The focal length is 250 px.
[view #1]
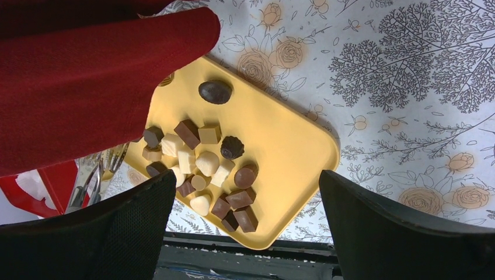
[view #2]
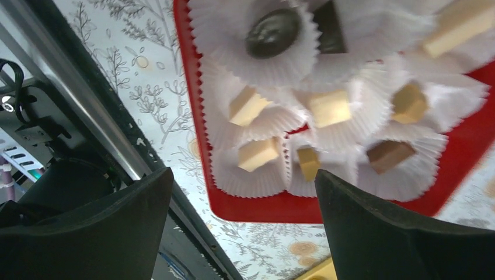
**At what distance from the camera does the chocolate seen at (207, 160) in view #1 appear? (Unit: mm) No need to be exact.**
325

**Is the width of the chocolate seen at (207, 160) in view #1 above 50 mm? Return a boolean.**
False

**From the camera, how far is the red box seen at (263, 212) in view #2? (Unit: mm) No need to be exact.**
221

